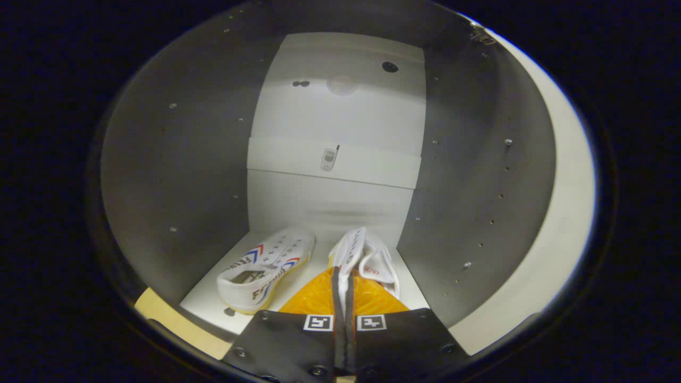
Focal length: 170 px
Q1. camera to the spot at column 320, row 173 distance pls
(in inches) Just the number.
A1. 12.9

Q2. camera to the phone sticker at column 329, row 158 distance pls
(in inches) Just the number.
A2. 12.6

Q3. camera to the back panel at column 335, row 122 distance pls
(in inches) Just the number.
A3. 12.0

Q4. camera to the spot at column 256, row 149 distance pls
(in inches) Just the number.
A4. 12.1

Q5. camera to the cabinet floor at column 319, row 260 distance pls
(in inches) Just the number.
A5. 11.6

